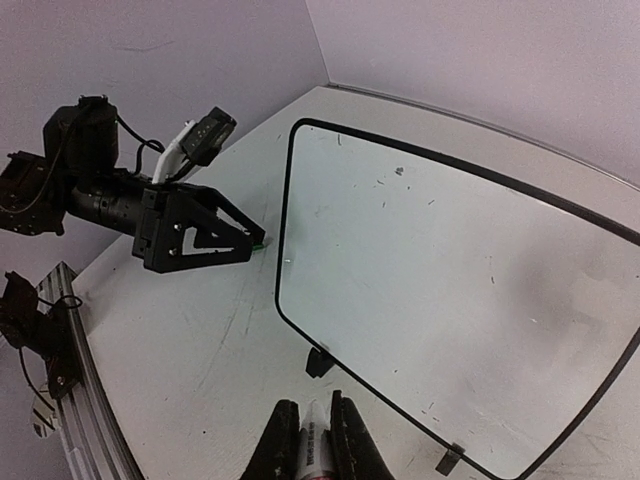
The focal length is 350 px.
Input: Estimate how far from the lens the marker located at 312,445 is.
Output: 7.1 centimeters
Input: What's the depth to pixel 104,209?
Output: 28.6 centimeters
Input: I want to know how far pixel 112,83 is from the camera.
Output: 50.0 centimeters
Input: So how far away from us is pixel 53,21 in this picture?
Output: 37.4 centimeters
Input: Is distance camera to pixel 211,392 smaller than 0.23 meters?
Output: No
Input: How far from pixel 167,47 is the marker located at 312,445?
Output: 67.6 centimeters
